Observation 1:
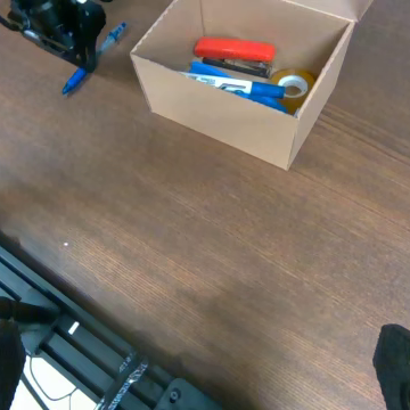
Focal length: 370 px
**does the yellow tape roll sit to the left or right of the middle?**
right

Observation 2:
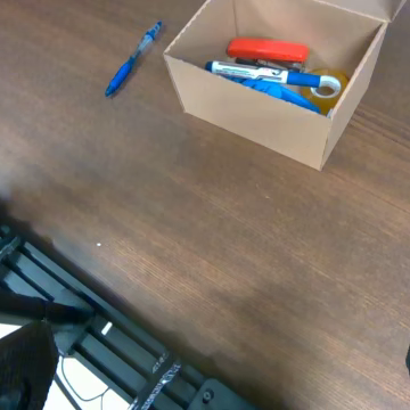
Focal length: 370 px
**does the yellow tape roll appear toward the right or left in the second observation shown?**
right

